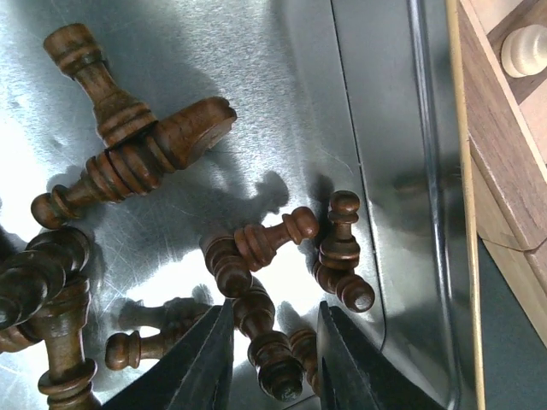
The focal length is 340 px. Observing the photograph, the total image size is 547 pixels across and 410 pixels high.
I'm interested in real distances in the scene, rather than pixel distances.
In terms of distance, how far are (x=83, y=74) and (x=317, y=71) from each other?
75mm

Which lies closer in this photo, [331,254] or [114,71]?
[114,71]

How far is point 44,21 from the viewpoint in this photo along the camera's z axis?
0.308 ft

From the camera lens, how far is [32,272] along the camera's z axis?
82 millimetres

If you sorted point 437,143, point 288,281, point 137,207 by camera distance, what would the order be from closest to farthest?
point 437,143, point 137,207, point 288,281

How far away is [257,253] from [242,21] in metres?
0.08

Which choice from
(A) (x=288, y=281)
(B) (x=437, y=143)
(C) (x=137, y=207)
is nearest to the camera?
(B) (x=437, y=143)

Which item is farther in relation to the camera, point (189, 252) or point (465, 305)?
point (189, 252)

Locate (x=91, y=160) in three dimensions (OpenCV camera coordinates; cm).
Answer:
(-5.2, -1.3, 9.4)

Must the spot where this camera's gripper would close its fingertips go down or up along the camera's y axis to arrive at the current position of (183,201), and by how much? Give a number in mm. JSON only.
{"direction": "up", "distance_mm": 35}

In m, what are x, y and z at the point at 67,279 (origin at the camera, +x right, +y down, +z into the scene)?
(-0.062, 0.022, 0.100)

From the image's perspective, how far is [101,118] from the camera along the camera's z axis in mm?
92

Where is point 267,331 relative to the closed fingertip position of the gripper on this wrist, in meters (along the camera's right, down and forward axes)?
(-0.003, 0.007, 0.012)

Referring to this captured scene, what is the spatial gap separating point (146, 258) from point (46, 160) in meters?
0.04

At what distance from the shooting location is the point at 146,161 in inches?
3.73

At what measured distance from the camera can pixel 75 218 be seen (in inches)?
3.87

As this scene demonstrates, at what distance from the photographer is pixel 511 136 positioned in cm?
12.6

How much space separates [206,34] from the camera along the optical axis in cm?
10.7

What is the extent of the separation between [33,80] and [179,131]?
0.05m

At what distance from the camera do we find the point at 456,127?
81 millimetres

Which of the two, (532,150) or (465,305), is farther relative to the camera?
(532,150)

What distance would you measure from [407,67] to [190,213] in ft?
0.27

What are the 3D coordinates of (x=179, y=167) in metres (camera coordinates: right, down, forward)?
(-0.028, -0.012, 0.100)

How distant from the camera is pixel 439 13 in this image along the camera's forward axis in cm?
7.5

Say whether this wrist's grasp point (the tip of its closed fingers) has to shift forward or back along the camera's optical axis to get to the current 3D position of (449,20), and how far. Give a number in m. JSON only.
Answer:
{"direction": "back", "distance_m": 0.022}

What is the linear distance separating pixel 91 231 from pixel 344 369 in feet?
0.30

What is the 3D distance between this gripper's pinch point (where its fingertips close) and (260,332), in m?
0.01
